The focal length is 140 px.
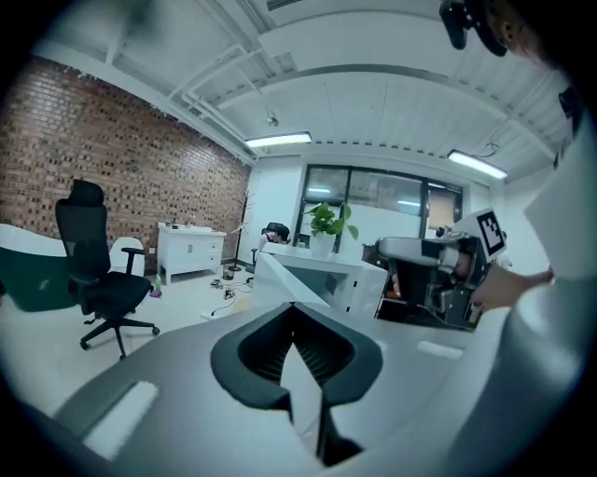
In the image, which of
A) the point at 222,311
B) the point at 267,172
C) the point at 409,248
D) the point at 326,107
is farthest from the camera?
the point at 267,172

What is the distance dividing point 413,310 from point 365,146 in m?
2.756

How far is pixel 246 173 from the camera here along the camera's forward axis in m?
3.182

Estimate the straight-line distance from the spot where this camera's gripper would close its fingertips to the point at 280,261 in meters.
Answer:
0.314

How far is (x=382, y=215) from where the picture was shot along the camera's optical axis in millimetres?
2563

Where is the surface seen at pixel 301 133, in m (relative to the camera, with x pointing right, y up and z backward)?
(0.089, 1.520, -1.804)

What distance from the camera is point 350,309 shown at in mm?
466

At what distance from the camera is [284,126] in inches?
87.36

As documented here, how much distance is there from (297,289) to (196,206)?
2736mm

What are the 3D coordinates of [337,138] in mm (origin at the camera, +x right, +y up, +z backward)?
(791, 1884, -2318)

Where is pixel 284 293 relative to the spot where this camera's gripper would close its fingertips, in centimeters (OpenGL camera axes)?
(-2.4, -3.2, -9.1)

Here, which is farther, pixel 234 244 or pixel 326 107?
pixel 234 244

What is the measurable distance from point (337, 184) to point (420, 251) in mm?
3054

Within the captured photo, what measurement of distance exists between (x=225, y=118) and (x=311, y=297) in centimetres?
283.2

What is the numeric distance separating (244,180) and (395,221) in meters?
3.471

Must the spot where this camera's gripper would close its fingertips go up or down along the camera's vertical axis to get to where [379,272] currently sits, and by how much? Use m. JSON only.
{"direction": "down", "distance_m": 0.074}

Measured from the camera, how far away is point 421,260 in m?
0.145

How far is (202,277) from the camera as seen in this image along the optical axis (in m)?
2.105

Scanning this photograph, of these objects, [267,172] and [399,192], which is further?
[267,172]

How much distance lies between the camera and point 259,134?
8.332ft

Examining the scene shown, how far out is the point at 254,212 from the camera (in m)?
3.165

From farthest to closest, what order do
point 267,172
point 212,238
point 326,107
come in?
1. point 267,172
2. point 212,238
3. point 326,107

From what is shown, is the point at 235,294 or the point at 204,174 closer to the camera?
the point at 235,294

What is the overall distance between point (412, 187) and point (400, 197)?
0.356m

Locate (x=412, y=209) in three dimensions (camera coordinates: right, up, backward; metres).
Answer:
(2.361, 0.558, -2.346)

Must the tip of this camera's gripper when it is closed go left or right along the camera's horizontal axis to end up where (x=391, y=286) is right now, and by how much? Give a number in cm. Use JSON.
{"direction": "right", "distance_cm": 117.7}

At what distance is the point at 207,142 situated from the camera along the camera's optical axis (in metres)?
2.061
